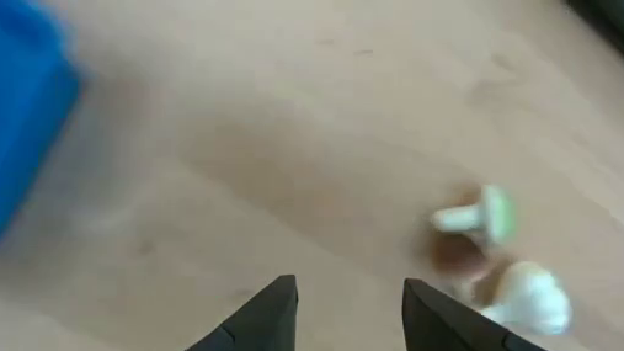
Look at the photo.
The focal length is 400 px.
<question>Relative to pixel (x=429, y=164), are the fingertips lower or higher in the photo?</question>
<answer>In the photo, the fingertips appear lower than pixel (x=429, y=164).</answer>
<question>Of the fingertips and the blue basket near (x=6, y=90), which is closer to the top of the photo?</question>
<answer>The blue basket near (x=6, y=90) is closer to the top edge than the fingertips.</answer>
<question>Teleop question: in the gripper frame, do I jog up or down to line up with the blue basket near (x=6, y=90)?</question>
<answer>Move the gripper up.</answer>
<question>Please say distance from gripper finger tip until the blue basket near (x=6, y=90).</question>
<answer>Looks like 15.6 cm.</answer>
